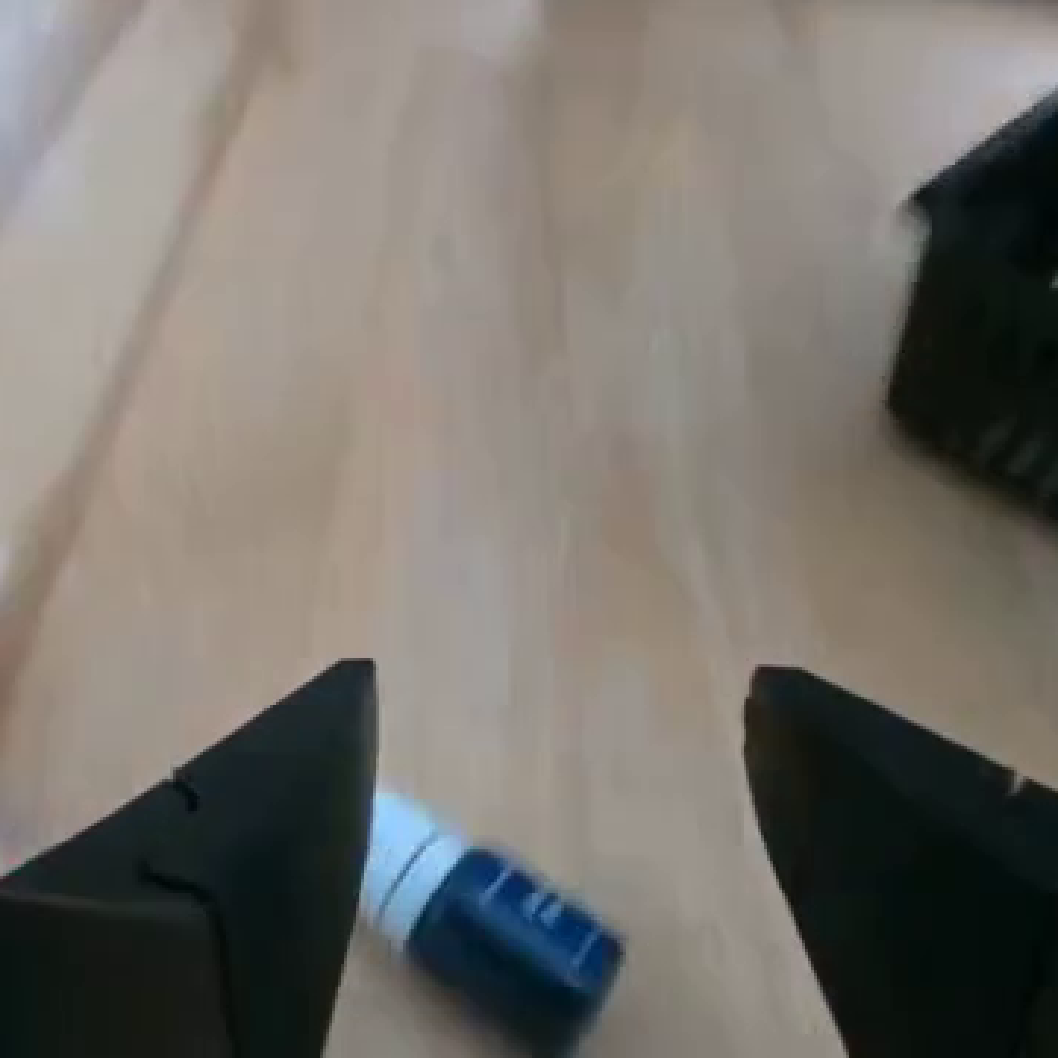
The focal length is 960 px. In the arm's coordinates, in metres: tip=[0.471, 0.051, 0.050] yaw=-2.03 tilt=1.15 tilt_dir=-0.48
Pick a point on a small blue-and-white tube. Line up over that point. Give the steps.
Small blue-and-white tube: pixel (477, 903)
Where the gripper would land: (517, 873)
Error right in the picture ≈ -0.007 m
Error up in the picture ≈ -0.011 m
Picture right, in the arm's axes = (cos(yaw), sin(yaw)) = (cos(-2.03), sin(-2.03)) = (-0.443, -0.896)
Picture up, in the arm's axes = (-sin(yaw), cos(yaw)) = (0.896, -0.443)
Move = error right * picture right + error up * picture up = -0.007 * (-0.443, -0.896) + (-0.011) * (0.896, -0.443) = (-0.007, 0.011) m
Goal = tip + move = (0.471, 0.051) + (-0.007, 0.011) = (0.464, 0.062) m
Distance to move = sqrt((-0.007)^2 + 0.011^2) = 0.013 m
Already lined up (within 0.02 m)? 0.013 < 0.02, so yes
